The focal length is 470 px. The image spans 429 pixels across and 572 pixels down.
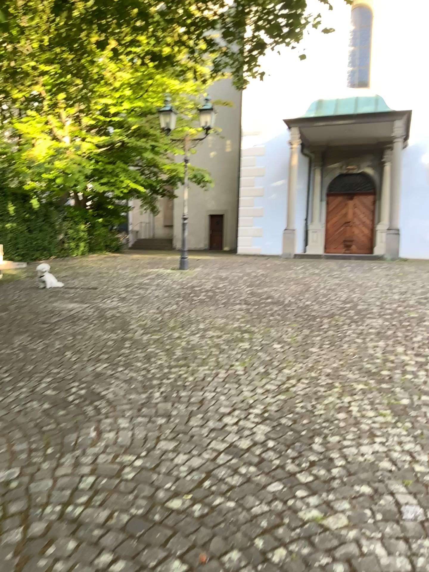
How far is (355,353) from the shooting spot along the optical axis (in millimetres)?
3984

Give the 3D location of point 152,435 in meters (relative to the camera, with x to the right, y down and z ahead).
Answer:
(-0.33, 0.84, 2.56)

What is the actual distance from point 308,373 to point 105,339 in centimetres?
208

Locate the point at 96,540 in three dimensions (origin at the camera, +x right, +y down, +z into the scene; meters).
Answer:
(-0.45, 0.99, 1.80)

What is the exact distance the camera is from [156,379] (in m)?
3.42

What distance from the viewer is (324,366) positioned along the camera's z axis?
144 inches

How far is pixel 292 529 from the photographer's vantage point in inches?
70.9

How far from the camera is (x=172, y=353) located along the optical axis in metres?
4.07

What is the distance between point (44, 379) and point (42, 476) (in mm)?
1364

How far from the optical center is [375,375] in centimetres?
342

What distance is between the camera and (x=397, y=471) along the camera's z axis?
2.16 metres

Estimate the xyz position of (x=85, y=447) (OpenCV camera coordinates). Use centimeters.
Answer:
(-67, 87, 246)

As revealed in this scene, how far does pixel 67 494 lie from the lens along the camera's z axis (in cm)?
208

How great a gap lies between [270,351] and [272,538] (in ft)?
7.80

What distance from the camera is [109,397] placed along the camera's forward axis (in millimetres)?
3104

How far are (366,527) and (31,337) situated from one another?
3.86 meters
